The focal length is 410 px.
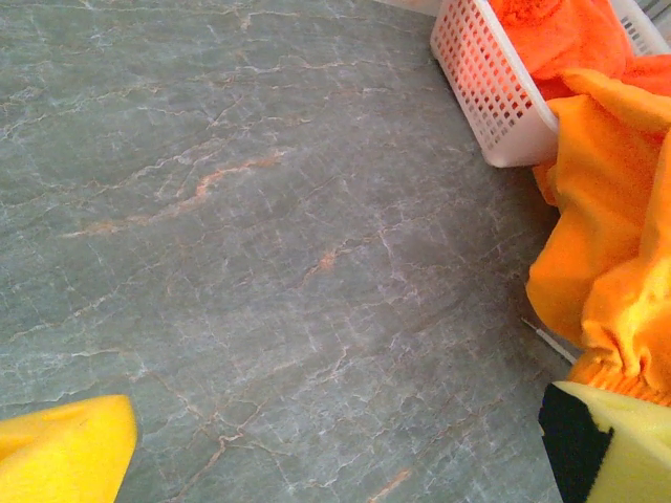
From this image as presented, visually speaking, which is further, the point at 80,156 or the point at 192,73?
the point at 192,73

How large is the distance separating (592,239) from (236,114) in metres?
0.307

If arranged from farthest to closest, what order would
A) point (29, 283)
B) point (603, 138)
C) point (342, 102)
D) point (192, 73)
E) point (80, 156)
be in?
point (342, 102), point (192, 73), point (603, 138), point (80, 156), point (29, 283)

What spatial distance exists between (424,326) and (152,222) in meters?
0.230

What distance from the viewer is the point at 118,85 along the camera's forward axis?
32.6 centimetres

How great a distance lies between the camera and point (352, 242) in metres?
0.355

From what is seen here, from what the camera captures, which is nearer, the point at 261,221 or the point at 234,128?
the point at 261,221

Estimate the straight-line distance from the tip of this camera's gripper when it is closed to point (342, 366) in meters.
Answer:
0.219

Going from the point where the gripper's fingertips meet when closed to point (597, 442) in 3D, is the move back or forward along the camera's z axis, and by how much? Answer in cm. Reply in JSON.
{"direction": "back", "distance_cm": 1.9}

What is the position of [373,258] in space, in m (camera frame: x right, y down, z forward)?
(0.037, 0.005, 0.357)

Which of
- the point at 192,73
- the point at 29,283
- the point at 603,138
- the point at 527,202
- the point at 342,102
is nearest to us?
the point at 29,283

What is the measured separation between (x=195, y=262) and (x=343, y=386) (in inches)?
5.49

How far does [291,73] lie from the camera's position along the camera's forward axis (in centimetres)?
40.6

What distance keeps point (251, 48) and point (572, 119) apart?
298 millimetres

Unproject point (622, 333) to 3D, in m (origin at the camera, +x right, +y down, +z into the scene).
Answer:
(0.180, 0.050, 0.252)

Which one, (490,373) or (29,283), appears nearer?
(29,283)

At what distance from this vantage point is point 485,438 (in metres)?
0.331

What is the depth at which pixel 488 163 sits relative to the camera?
0.471 m

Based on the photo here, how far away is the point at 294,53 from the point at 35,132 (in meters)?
0.246

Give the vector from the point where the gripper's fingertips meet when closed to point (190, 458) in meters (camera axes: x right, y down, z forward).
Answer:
(-0.085, 0.089, 0.152)

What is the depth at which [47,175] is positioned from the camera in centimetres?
27.7

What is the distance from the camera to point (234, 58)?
0.385 m

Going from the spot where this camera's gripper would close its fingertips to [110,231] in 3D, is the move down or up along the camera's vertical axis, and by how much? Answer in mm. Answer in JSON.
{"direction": "up", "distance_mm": 49}

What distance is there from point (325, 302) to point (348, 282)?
0.028m

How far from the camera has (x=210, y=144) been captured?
337 millimetres

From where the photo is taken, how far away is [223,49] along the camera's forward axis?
38.3 cm

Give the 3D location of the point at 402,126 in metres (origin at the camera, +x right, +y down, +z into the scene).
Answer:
(0.076, -0.135, 0.439)
